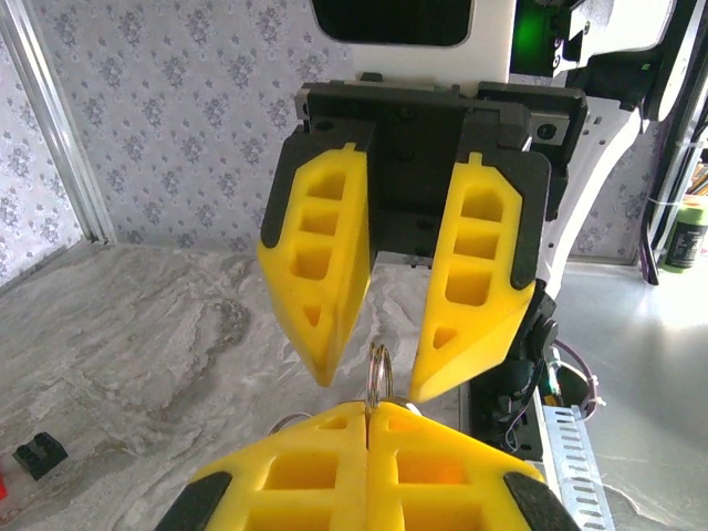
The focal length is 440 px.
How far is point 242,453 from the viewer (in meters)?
0.070

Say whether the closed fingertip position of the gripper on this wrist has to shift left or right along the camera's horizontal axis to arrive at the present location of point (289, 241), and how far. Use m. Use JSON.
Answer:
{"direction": "left", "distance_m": 0.020}

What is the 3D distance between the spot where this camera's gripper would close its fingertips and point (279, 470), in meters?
0.027

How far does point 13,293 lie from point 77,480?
0.423m

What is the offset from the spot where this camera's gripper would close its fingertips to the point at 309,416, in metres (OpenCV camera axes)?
(-0.056, 0.129, 0.381)

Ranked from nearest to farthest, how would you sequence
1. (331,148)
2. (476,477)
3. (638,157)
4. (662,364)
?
(476,477) → (331,148) → (662,364) → (638,157)

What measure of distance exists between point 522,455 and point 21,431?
524 mm

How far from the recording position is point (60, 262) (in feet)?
2.504

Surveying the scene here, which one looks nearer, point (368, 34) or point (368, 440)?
point (368, 440)

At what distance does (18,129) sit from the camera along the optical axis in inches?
28.70

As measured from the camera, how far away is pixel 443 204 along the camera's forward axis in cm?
15.8

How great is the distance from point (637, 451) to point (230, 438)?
0.412 meters

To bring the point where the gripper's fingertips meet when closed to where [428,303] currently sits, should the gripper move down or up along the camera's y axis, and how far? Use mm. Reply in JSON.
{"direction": "up", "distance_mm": 26}

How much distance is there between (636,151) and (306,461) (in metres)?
0.737

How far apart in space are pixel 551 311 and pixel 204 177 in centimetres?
64.3

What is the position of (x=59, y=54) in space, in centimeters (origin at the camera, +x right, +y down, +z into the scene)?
(-51.1, -36.0, 73.1)

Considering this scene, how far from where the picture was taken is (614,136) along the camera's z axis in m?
0.388

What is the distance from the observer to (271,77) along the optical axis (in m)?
0.689

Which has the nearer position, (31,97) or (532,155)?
(532,155)

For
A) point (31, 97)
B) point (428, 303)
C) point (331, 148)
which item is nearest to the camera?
point (428, 303)

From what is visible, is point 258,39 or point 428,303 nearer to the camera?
point 428,303

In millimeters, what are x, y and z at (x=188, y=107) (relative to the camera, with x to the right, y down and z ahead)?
(-293, -271, 739)

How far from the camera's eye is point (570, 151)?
0.143m

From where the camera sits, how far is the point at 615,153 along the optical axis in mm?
399

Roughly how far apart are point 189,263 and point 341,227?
2.273 ft

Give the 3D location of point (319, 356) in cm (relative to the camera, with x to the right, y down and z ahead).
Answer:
(-1.0, 2.2, 10.7)

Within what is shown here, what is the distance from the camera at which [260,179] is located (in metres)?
0.785
